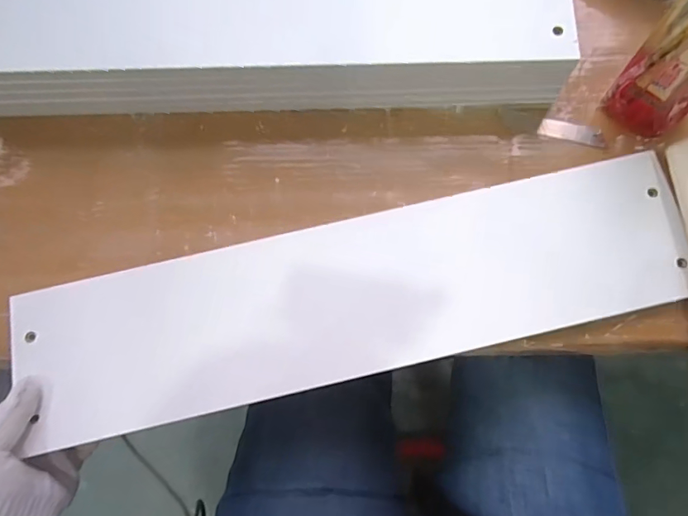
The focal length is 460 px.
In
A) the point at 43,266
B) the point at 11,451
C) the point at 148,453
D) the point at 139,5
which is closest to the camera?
the point at 11,451

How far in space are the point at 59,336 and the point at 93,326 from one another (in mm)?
28

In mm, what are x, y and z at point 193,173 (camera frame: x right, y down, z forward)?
(-137, -78, 434)

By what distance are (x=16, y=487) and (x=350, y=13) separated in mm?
497

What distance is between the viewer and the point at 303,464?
0.422 metres

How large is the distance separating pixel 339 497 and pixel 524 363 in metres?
0.211

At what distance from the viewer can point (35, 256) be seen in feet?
1.428

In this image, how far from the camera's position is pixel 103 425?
1.238 feet

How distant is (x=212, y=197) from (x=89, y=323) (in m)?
0.144

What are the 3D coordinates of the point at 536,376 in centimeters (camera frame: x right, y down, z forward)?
(18.0, 11.1, 42.0)

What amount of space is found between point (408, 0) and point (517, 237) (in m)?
0.258

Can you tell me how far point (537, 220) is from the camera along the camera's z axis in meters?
0.384

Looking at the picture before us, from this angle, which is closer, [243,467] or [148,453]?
[243,467]

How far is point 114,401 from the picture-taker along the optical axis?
382mm

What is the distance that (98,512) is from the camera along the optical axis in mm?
996

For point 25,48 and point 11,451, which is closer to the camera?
point 11,451

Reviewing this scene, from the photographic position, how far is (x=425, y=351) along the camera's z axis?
0.362 m

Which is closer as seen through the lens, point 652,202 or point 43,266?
point 652,202

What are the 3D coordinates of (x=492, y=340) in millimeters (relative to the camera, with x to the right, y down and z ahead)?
(118, 65, 358)

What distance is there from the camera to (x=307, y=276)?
37.8 cm

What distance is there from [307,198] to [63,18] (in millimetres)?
303

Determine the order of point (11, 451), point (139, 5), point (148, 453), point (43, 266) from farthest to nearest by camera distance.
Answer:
point (148, 453), point (139, 5), point (43, 266), point (11, 451)

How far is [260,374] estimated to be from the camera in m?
0.367
